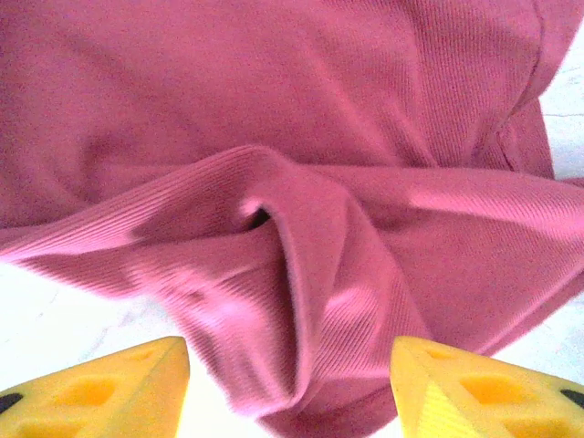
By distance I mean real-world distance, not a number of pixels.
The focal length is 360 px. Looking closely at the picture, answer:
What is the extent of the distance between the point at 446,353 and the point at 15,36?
0.186m

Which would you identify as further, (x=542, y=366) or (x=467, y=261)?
(x=542, y=366)

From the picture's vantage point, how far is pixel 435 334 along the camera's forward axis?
18.2 cm

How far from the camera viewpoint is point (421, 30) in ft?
0.577

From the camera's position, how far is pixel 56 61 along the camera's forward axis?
145 mm

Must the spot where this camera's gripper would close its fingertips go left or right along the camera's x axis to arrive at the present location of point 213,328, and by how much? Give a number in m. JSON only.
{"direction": "left", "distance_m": 0.030}

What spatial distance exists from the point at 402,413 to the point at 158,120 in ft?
0.467

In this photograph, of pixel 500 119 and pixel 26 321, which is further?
pixel 500 119

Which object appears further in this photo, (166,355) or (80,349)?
(80,349)

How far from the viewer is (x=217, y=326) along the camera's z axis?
5.67 inches

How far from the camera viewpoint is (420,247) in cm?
17.8

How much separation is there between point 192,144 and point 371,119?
0.288 ft

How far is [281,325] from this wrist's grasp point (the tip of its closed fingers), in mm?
46

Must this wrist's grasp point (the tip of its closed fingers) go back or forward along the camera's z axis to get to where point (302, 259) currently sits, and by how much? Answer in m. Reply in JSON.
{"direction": "forward", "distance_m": 0.037}

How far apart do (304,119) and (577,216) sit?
14.3 cm

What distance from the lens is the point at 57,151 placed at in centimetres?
14.9

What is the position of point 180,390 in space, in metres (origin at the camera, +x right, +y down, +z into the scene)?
(-0.026, 0.042, 0.087)

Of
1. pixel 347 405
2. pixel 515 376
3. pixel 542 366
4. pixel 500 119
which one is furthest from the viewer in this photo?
pixel 542 366

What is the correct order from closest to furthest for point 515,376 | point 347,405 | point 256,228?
point 515,376
point 256,228
point 347,405

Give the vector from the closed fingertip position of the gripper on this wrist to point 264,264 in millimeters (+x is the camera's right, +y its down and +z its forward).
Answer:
(-9, -18, 46)

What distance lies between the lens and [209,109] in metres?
0.161

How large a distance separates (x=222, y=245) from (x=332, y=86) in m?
0.094

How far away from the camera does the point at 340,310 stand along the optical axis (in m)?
0.148

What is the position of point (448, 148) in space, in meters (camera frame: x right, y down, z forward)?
(0.085, -0.038, 0.187)

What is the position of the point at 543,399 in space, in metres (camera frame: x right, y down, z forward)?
(0.044, 0.031, 0.061)

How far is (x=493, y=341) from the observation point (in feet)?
0.633

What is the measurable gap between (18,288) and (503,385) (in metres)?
0.178
